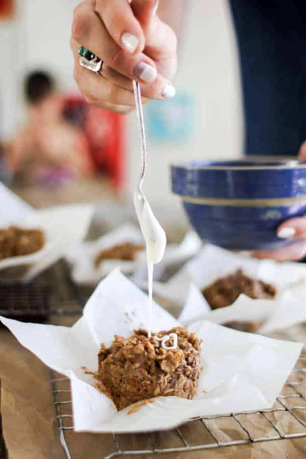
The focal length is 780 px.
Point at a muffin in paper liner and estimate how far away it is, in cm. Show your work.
Position in the image: (130, 268)
Endpoints: (68, 261), (199, 248)
Apparent span = sqrt((199 - 68)^2 + (261 - 248)^2) = 132 px
True span ≈ 12.8 cm
Distance = focal length * true span / apparent span = 780 * 12.8 / 132 = 75.6 cm
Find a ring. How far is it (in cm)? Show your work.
Position in the image: (90, 60)
Endpoints: (78, 48), (100, 74)
Apparent span = sqrt((100 - 78)^2 + (74 - 48)^2) = 34 px
True span ≈ 2.2 cm
Distance = focal length * true span / apparent span = 780 * 2.2 / 34 = 50.5 cm
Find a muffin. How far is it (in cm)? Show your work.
Position in the image: (150, 366)
Endpoints: (98, 375), (200, 358)
Apparent span = sqrt((200 - 98)^2 + (375 - 358)^2) = 103 px
True span ≈ 6.5 cm
Distance = focal length * true span / apparent span = 780 * 6.5 / 103 = 49.2 cm
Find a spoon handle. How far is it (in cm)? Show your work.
Position in the image: (141, 131)
Endpoints: (136, 82), (141, 188)
Apparent span = sqrt((141 - 136)^2 + (188 - 82)^2) = 106 px
True span ≈ 6.6 cm
Distance = focal length * true span / apparent span = 780 * 6.6 / 106 = 48.6 cm
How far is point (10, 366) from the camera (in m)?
0.535
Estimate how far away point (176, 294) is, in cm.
65.2
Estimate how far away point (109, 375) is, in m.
0.496
